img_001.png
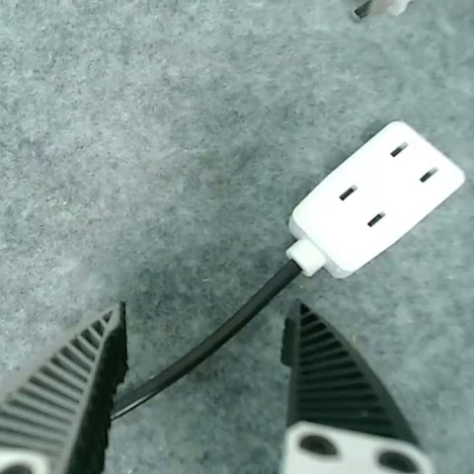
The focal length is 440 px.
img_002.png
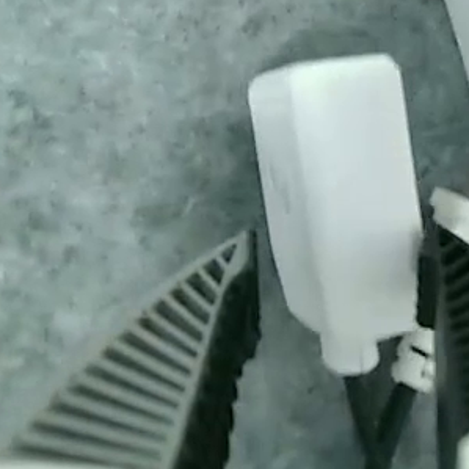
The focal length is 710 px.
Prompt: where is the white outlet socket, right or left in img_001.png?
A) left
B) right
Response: B)

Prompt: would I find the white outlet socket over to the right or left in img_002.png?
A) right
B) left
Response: A)

